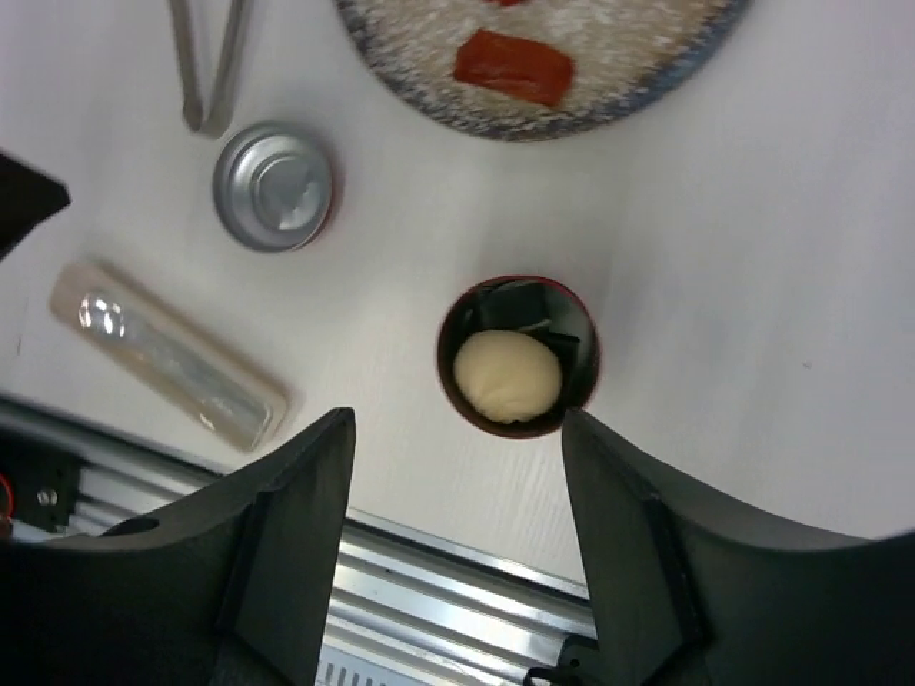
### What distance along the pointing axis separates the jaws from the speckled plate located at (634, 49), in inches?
about 11 in

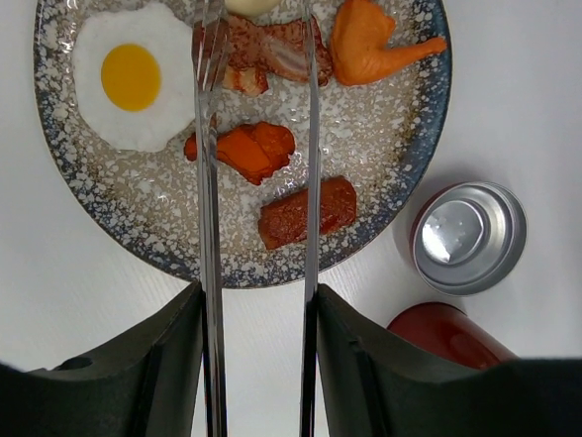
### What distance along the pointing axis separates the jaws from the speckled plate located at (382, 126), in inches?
about 6 in

